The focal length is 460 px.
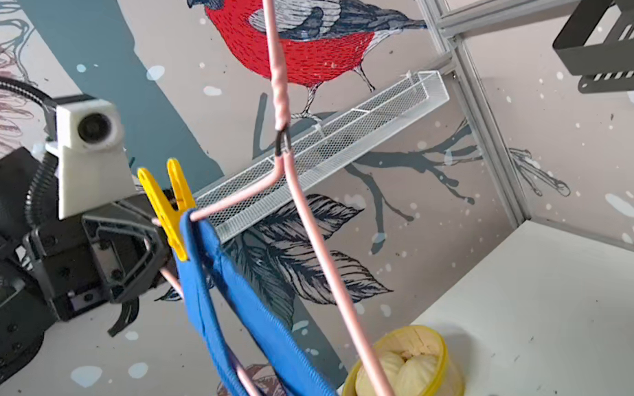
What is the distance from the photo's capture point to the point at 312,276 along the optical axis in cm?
86.9

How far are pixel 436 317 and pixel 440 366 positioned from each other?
199mm

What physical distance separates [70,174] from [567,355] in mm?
580

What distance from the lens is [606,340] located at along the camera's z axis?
0.555 m

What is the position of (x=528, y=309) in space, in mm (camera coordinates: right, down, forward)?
(335, 170, 690)

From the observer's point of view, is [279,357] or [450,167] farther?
[450,167]

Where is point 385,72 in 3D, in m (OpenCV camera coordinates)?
(0.130, -0.218, 0.846)

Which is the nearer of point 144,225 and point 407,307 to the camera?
point 144,225

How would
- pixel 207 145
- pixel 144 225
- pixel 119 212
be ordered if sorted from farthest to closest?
pixel 207 145, pixel 119 212, pixel 144 225

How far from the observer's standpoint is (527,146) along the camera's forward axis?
82.7cm

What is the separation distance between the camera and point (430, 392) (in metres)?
0.605

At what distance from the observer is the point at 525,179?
0.885 metres

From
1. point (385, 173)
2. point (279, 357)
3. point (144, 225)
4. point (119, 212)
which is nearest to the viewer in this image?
point (279, 357)

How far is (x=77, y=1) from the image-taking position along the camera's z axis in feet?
2.388

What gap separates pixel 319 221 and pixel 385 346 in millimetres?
234

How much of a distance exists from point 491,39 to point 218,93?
1.518 ft

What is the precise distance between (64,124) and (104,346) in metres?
0.503

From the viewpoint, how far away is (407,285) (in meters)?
0.919

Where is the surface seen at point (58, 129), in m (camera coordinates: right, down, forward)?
(-0.172, -0.048, 0.390)

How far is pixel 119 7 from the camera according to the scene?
2.425 ft

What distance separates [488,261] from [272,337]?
2.237 ft

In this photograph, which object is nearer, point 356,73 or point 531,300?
point 531,300

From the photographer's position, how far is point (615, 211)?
0.692 m
